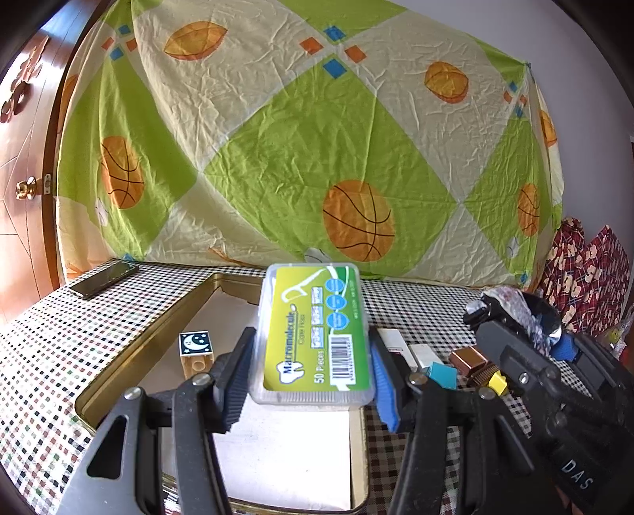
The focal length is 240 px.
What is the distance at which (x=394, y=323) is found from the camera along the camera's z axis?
363mm

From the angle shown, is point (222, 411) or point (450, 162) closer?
point (222, 411)

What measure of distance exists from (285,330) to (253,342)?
1.6cm

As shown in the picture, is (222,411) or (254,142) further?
(254,142)

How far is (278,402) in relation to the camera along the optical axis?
0.08m

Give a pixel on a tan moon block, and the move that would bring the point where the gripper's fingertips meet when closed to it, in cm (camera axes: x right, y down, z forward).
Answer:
[195, 353], offset (-10.3, 4.0, 6.2)

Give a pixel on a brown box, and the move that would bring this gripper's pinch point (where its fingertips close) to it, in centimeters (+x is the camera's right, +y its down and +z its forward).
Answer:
[472, 361], offset (20.9, 8.2, 11.5)

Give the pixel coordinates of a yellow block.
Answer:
(497,384)

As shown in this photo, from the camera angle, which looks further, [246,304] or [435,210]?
[435,210]

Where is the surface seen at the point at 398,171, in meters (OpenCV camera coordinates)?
(0.173, -0.196, 0.427)

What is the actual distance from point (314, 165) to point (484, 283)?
531 mm

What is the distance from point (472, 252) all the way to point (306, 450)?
0.57 metres

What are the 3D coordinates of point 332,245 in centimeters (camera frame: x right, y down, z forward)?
(4.4, -5.0, 46.7)

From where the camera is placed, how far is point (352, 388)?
0.09m

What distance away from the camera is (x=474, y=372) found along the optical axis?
0.770 ft

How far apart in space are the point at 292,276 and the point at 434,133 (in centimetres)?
48.8

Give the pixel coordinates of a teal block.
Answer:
(440, 374)

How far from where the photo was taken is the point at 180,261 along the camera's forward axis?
459 millimetres

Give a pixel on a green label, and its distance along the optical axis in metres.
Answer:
[315,337], 0.102 metres

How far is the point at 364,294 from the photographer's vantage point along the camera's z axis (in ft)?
1.49

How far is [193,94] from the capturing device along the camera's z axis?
331mm

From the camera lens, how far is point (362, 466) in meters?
0.10

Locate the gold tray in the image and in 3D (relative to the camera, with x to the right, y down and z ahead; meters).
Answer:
(159,341), at (-0.155, 0.073, 0.207)
